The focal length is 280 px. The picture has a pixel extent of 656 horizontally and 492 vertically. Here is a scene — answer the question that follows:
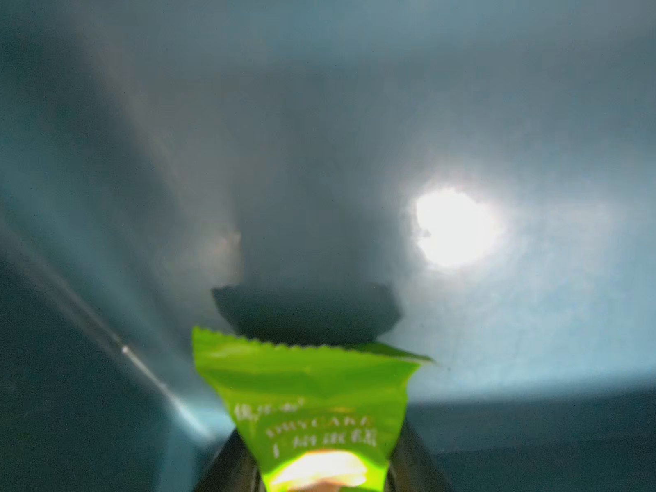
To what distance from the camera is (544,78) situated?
0.160 feet

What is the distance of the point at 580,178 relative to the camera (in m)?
0.06

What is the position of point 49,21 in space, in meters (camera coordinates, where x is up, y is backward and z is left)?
(0.034, -0.043, 0.045)

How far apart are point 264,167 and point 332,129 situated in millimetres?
15

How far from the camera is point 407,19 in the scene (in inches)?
1.76

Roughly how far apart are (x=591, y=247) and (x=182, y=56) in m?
0.09

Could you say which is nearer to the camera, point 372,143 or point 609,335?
point 372,143

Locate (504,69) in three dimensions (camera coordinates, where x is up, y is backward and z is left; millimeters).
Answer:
(27, -48, -29)

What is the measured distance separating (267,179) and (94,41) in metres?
0.03

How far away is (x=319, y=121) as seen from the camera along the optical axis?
0.05 m

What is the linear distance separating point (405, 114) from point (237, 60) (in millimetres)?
30

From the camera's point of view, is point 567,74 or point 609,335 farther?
point 609,335

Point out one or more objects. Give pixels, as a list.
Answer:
- drawer (83, 212)
- green packet (308, 383)

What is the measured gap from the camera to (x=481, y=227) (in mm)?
62

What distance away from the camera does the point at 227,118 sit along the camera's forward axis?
1.99 inches

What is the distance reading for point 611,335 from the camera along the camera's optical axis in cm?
8.2

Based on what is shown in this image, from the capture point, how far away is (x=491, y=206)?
6.0 centimetres
